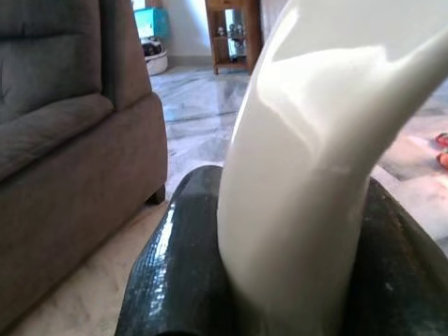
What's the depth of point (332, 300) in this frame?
7.1 centimetres
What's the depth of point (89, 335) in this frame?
106.5 centimetres
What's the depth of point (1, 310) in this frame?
96.0 centimetres
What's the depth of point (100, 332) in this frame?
106.7 centimetres
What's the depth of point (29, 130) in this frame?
98.0 centimetres
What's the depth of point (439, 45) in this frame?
7.0 centimetres
